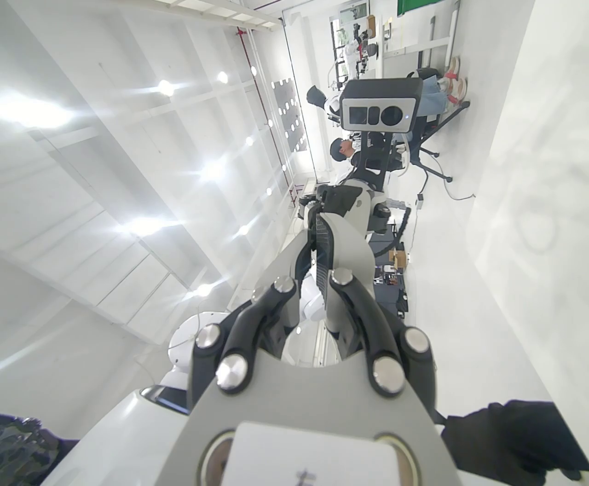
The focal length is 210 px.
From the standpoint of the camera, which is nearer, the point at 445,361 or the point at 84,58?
the point at 445,361

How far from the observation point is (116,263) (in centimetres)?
293.5

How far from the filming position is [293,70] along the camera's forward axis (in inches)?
197.13

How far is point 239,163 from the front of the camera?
4584 millimetres

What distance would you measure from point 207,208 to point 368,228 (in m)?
4.30

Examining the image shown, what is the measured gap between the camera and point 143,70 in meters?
3.08

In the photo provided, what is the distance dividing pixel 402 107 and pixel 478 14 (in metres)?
2.19

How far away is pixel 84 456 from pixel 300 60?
631.4 cm

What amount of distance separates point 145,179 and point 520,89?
3995mm

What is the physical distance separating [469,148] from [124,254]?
4.38 meters

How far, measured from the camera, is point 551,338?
0.692 feet

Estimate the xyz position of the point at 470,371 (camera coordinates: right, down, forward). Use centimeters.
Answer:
(135.6, 123.5, 176.1)

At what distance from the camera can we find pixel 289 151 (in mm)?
6154

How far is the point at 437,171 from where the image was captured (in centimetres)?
234.8

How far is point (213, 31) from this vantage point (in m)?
4.11

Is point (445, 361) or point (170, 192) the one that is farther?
point (170, 192)

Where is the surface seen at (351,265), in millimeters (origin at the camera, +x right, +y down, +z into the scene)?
(18, 17, 95)

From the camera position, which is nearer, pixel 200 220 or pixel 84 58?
pixel 84 58

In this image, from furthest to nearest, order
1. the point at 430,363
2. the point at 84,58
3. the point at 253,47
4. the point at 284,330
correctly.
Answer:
the point at 253,47 → the point at 84,58 → the point at 284,330 → the point at 430,363

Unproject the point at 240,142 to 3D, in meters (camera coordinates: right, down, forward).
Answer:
(-1.616, -1.913, 4.624)

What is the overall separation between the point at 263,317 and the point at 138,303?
421.2cm

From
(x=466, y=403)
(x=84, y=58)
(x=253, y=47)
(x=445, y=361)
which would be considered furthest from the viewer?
(x=253, y=47)

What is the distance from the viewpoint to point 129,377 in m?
3.07
